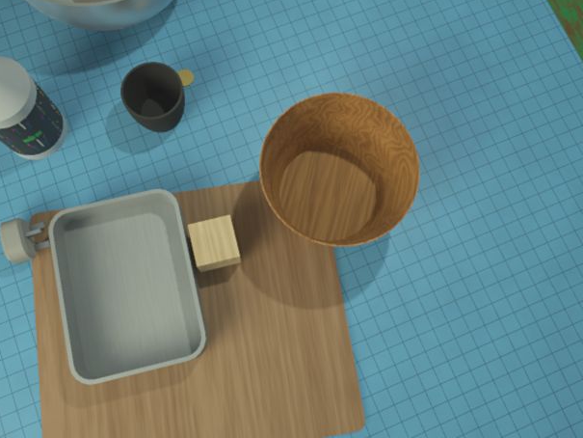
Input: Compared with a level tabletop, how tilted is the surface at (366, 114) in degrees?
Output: 78°
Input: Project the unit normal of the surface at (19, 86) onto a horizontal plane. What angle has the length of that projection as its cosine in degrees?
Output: 34°
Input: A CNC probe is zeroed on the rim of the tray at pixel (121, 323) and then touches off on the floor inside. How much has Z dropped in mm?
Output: 36 millimeters
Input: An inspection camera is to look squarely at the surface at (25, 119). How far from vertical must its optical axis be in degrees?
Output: 90°
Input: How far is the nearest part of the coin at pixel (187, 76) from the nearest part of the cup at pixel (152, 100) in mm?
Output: 15 millimeters
